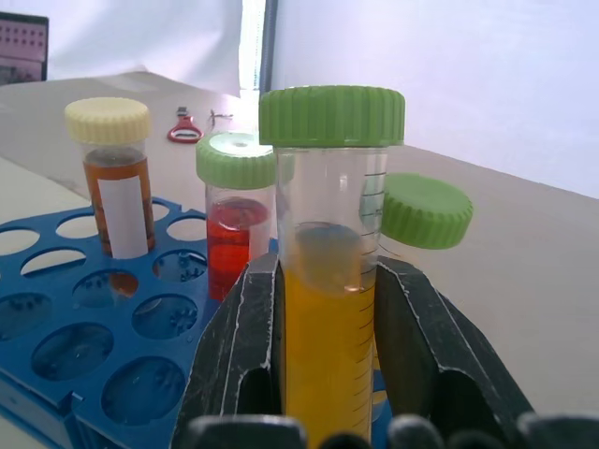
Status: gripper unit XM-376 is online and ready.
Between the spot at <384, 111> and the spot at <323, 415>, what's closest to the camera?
spot at <384, 111>

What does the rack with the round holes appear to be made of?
The rack appears to be made of plastic.

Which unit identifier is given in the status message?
The unit identifier given is XM-376.

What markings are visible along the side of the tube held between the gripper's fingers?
The tube bears a series of short horizontal graduation lines.

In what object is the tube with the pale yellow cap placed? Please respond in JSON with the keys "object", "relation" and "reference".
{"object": "tube with the pale yellow cap", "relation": "in", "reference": "blue rack"}

